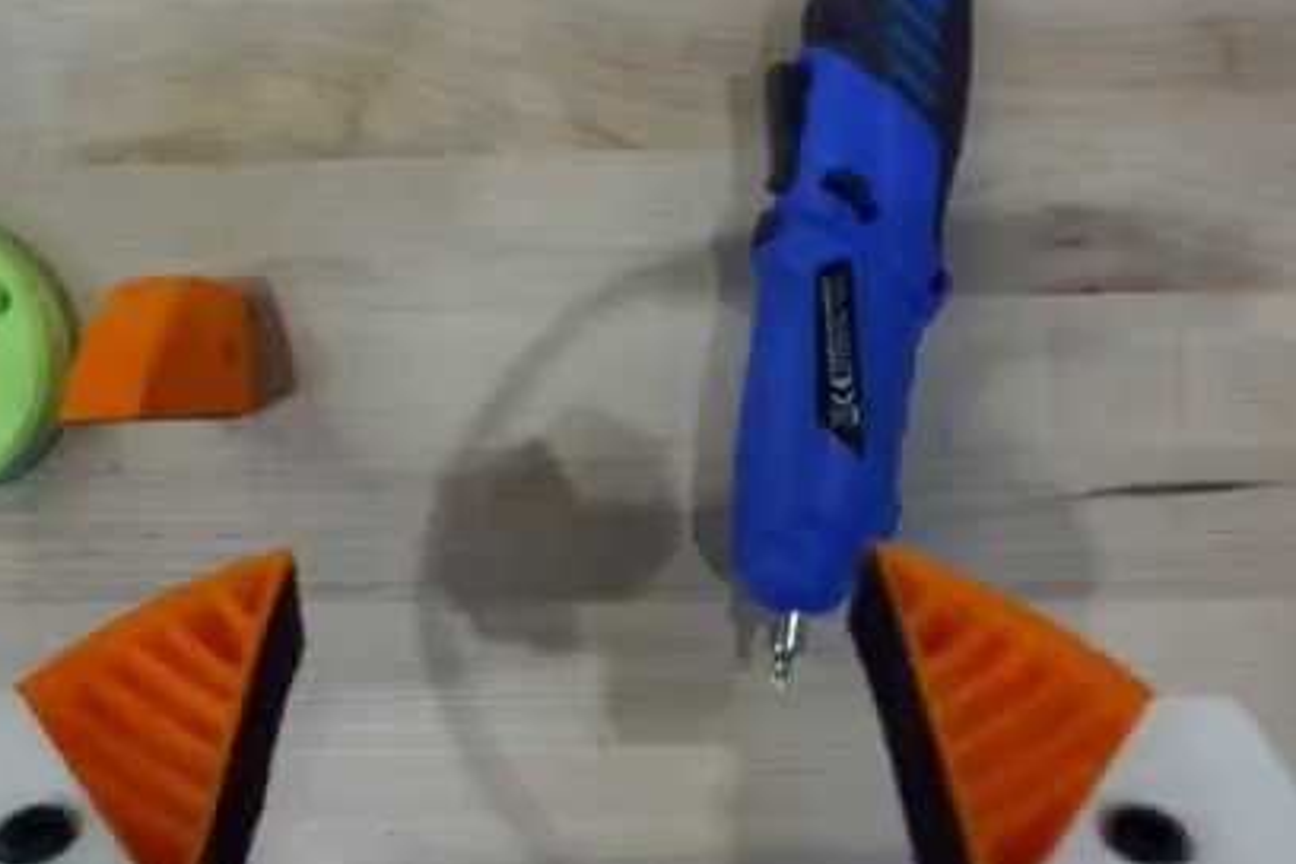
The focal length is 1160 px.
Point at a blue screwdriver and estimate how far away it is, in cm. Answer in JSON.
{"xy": [868, 100], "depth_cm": 30.9}
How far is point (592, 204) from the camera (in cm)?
35.3
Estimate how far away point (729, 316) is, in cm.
35.4
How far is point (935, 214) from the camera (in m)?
0.32
